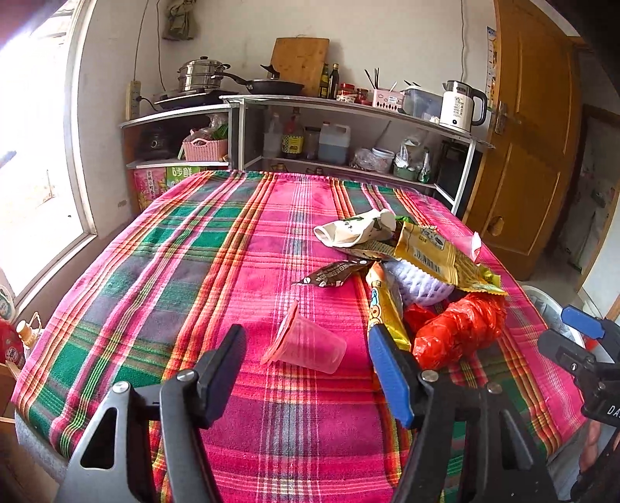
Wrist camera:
**Figure out whether the surface at <479, 192> or the surface at <299, 109> is nearer the camera.**
the surface at <479, 192>

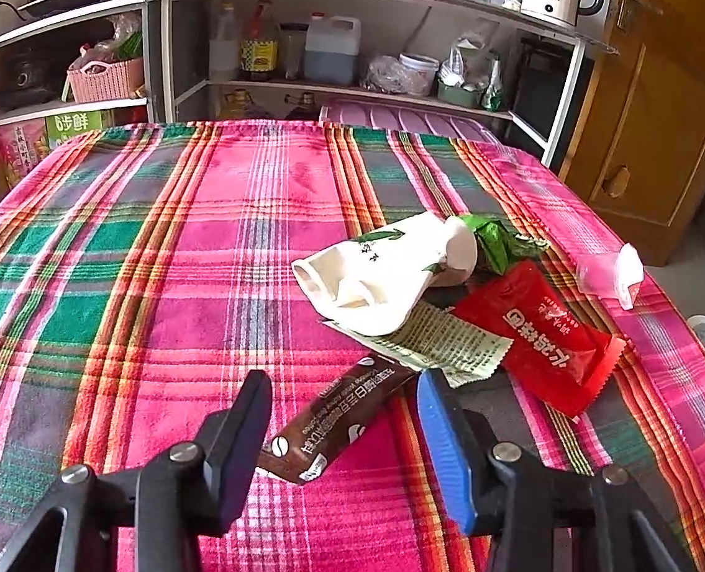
**Figure out whether the surface at <153, 401> or the surface at <161, 254> is nearer the camera.**
the surface at <153, 401>

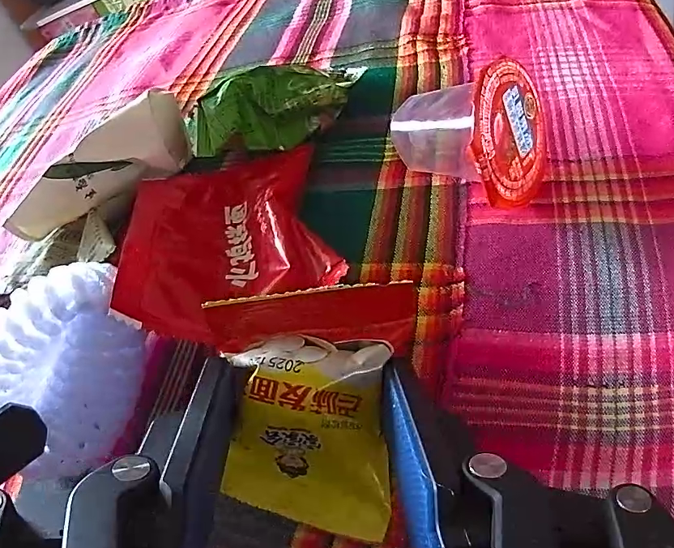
**Figure out whether the surface at <603, 61> or the surface at <662, 247> is nearer the camera.**
the surface at <662, 247>

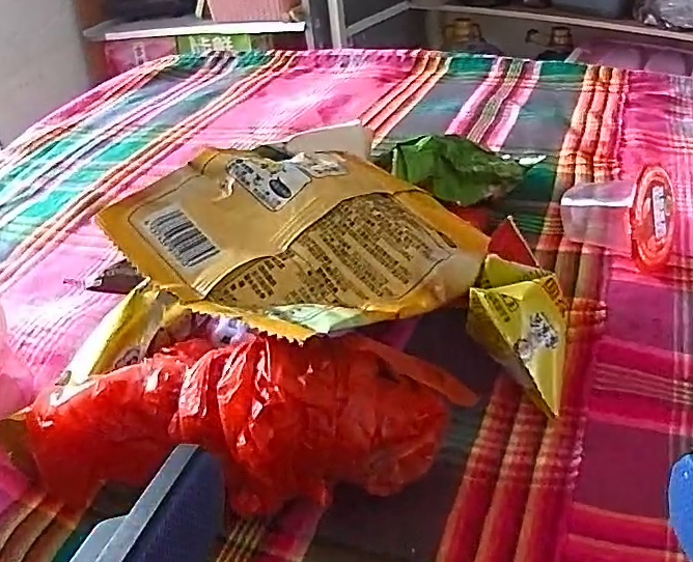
**Figure out whether the surface at <183, 411> or the surface at <454, 418> is nearer the camera.**
the surface at <183, 411>

